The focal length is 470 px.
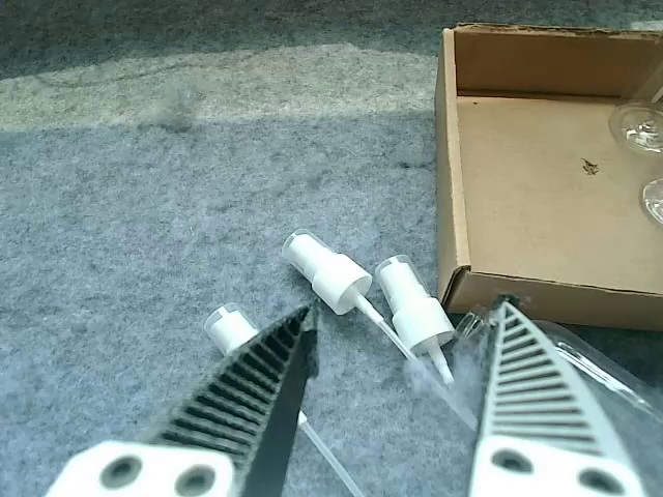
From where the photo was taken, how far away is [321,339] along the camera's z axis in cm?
21.0

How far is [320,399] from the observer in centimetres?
19.6

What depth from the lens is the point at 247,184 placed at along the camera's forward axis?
25.5 cm

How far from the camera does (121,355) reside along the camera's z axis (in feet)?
0.69

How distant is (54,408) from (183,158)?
14.1 cm

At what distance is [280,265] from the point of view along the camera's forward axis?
0.23 meters

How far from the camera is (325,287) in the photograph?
20.1 centimetres

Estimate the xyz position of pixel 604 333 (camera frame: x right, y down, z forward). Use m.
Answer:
(0.121, 0.038, 0.208)

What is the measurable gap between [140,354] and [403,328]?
0.383ft

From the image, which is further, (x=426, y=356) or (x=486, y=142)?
(x=486, y=142)

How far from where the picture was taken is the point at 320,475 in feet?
0.60

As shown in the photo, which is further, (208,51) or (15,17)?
(15,17)

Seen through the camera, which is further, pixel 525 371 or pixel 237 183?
pixel 237 183

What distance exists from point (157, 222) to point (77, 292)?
0.167 ft

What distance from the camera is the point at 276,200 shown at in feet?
0.82

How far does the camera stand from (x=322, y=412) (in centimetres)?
19.4

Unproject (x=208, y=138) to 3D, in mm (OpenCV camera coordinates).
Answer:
(-72, -64, 274)

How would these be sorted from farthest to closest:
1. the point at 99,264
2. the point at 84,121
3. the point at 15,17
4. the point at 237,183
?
the point at 15,17 > the point at 84,121 > the point at 237,183 > the point at 99,264

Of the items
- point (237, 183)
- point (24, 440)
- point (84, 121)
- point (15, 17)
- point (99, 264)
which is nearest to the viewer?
point (24, 440)

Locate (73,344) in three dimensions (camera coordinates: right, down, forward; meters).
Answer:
(-0.117, 0.044, 0.212)

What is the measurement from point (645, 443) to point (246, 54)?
0.990ft

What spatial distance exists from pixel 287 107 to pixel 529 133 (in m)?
0.14

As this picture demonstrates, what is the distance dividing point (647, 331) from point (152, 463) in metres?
0.21
